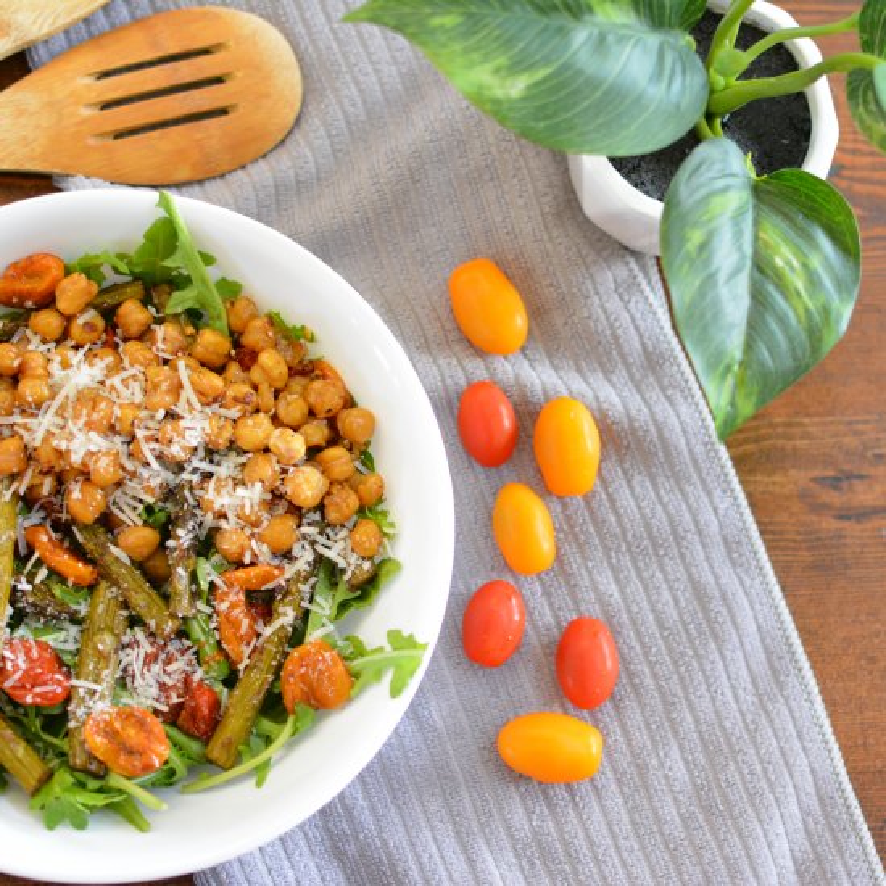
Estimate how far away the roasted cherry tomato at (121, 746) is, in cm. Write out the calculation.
Endpoints: (84, 742), (170, 742)
True size ≈ 2.4 cm
Apparent size = 170 − 84 = 86 px
Focal length ≈ 1820 px
Distance = focal length × true size / apparent size = 1820 × 2.4 / 86 = 50.8 cm
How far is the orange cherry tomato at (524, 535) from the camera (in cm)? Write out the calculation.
Endpoints: (513, 483), (533, 576)
True size ≈ 3.0 cm
Apparent size = √((533 − 513)² + (576 − 483)²) = 95 px
Distance = focal length × true size / apparent size = 1820 × 3.0 / 95 = 57.5 cm
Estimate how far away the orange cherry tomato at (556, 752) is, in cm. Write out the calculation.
Endpoints: (496, 747), (603, 747)
True size ≈ 3.4 cm
Apparent size = 603 − 496 = 107 px
Distance = focal length × true size / apparent size = 1820 × 3.4 / 107 = 57.8 cm
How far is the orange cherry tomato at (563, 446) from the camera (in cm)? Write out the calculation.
Endpoints: (566, 396), (566, 497)
True size ≈ 3.2 cm
Apparent size = 497 − 396 = 101 px
Distance = focal length × true size / apparent size = 1820 × 3.2 / 101 = 57.7 cm
